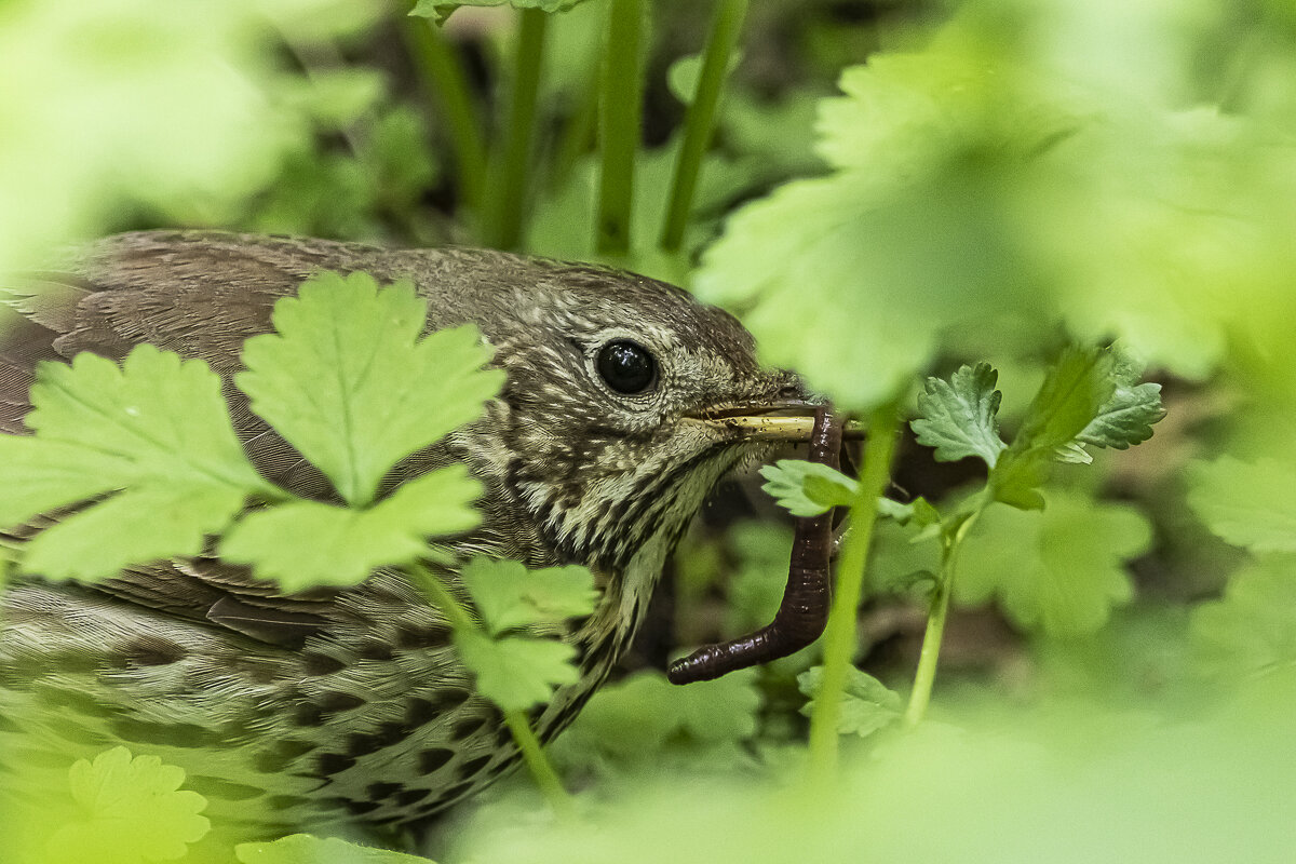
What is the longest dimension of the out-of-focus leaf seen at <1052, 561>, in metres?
approx. 0.030 metres
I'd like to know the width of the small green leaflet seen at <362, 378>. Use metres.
approx. 0.028 metres
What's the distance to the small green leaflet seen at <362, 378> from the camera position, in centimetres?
approx. 21.7 centimetres
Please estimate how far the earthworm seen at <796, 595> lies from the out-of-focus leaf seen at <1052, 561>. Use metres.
approx. 0.051 metres
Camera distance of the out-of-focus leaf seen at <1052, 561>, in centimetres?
approx. 30.7 centimetres
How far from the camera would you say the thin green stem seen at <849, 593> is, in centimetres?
approx. 23.1 centimetres
